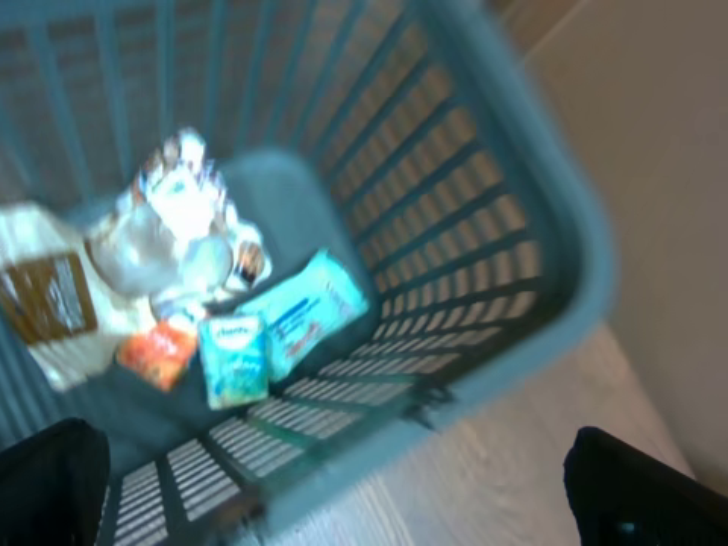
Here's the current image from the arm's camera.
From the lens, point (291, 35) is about 35.4 centimeters away.
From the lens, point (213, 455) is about 32.4 centimeters away.
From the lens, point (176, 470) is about 32.7 centimeters away.
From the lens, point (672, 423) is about 66.6 centimeters away.
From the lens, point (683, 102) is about 51.6 centimeters away.
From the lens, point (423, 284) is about 43.7 centimeters away.
